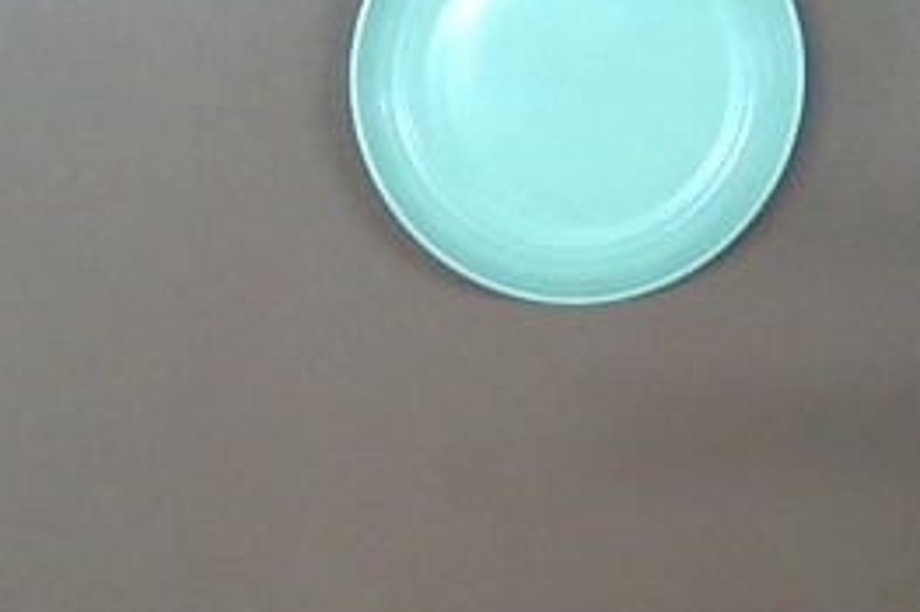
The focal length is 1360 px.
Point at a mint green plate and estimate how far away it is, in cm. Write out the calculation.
Position in the image: (575, 71)
Edges: (351, 76), (802, 76)
Apparent span = 802 − 351 = 451 px
Actual span ≈ 20.0 cm
Depth = focal length × actual span / apparent span = 1360 × 20.0 / 451 = 60.3 cm
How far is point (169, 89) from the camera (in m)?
0.635
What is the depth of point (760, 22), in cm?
60.1
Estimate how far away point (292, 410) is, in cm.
66.2
